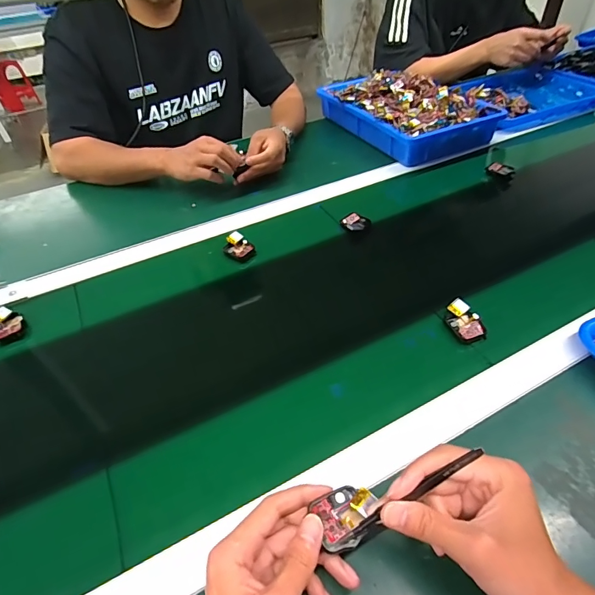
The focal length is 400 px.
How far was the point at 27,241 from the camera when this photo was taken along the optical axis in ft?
2.26

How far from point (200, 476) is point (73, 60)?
0.80 meters

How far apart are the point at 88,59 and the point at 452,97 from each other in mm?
721

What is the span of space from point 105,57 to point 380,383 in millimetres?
802

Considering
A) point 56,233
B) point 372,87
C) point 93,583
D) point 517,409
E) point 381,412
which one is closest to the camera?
point 93,583

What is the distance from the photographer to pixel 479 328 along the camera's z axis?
0.47 m

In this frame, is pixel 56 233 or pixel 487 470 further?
pixel 56 233

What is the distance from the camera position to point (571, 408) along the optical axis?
406 millimetres

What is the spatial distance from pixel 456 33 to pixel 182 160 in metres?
0.96

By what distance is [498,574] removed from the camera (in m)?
0.24

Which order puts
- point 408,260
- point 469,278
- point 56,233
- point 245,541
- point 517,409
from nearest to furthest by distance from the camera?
point 245,541, point 517,409, point 56,233, point 408,260, point 469,278

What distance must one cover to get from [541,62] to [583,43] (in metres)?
0.32

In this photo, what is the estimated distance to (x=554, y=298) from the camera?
0.61 meters

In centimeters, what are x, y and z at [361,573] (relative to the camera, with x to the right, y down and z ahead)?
(5.1, 21.9, 31.5)

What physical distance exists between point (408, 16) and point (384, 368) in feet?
3.37

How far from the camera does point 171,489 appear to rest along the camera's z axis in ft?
1.28

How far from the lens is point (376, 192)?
2.464 feet

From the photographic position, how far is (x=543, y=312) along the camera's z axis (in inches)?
24.17

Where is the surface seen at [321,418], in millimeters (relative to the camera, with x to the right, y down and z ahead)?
(27, 137, 449)

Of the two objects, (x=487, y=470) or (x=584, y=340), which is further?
(x=584, y=340)

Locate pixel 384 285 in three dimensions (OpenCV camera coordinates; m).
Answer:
(0.311, -0.042, 1.417)

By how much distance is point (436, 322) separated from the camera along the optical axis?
1.617ft

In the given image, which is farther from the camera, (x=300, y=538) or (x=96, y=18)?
(x=96, y=18)
